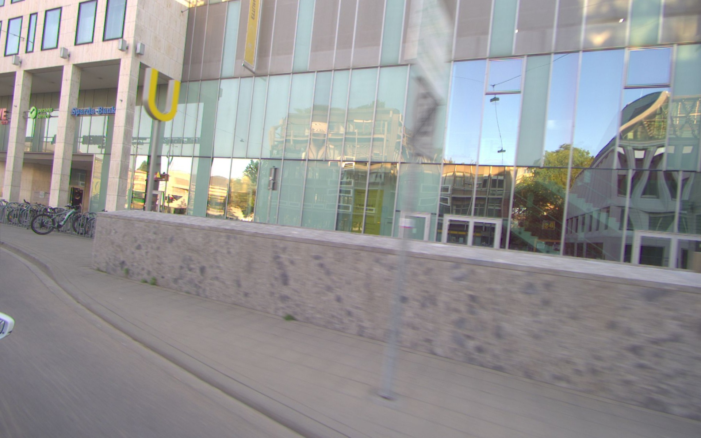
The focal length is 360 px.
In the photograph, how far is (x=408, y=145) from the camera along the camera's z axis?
282 centimetres

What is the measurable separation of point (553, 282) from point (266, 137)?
1821 centimetres

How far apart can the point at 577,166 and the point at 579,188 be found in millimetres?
45631

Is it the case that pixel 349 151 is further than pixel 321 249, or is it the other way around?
pixel 349 151

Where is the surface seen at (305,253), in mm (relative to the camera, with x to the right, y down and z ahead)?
(-680, 351, 5253)

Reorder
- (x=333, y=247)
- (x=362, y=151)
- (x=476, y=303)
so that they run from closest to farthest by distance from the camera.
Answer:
(x=476, y=303) < (x=333, y=247) < (x=362, y=151)

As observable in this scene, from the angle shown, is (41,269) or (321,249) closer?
(321,249)

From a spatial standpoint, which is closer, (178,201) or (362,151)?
(362,151)

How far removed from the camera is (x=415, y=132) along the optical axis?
3.05 metres

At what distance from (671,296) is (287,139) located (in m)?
17.9

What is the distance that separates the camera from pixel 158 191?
898 inches

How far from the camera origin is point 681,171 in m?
13.0

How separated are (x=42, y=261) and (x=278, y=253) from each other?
18.1 feet

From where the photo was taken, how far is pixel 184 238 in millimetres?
6158

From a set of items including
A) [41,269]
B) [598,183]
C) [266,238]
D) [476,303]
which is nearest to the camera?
[476,303]

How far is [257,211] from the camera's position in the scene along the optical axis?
19926mm

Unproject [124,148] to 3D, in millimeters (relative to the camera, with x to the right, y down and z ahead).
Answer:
(-12395, -4217, 19607)

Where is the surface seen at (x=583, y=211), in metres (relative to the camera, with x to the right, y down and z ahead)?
(30.34, -2.23, 47.30)

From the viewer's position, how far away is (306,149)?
1892 cm

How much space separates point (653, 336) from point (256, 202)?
18569 millimetres

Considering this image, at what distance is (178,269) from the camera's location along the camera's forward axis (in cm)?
619

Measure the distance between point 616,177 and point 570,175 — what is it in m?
29.4

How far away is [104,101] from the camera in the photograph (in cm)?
2523
